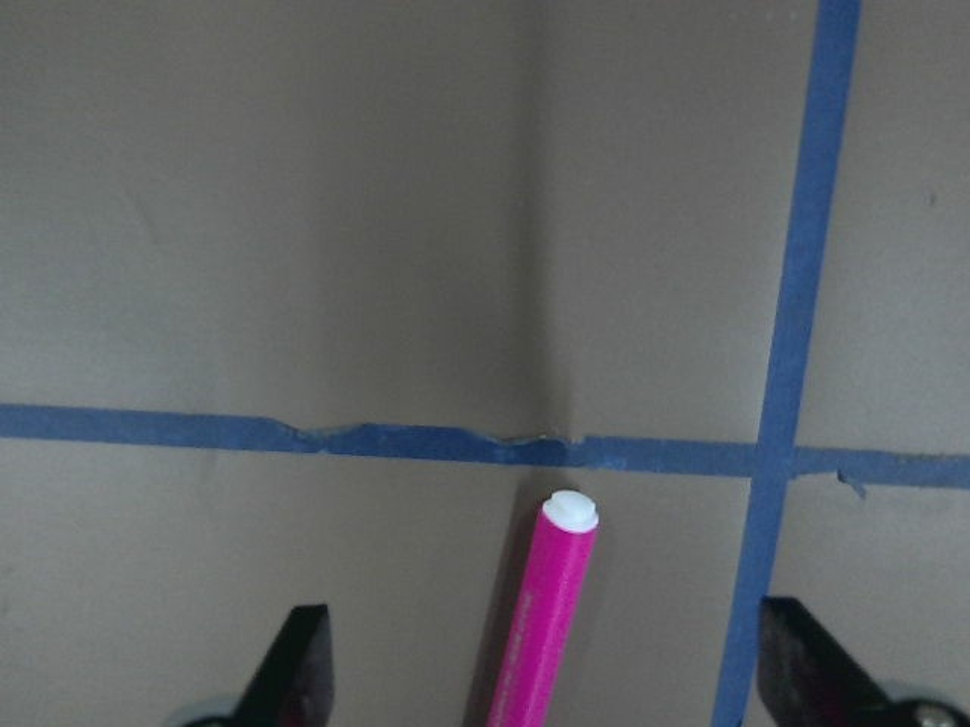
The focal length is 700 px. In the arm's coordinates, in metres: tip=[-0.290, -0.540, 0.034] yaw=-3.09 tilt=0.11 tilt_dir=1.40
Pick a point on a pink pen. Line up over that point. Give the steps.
Pink pen: at (564, 536)
Going straight down, the gripper lands at: (534, 553)
Error right in the image ≈ 0.007 m
Error up in the image ≈ 0.007 m
Image right, in the arm's axes = (cos(yaw), sin(yaw)) = (cos(-3.09), sin(-3.09)) = (-0.999, -0.052)
Image up, in the arm's axes = (-sin(yaw), cos(yaw)) = (0.052, -0.999)
Move = error right × image right + error up × image up = 0.007 × (-0.999, -0.052) + 0.007 × (0.052, -0.999) = (-0.007, -0.007) m
New position = tip + move = (-0.290, -0.540) + (-0.007, -0.007) = (-0.297, -0.547) m
Length of the move = √((-0.007)² + (-0.007)²) = 0.010 m
Lined up to begin with (within 0.02 m)? 0.010 < 0.02, so yes
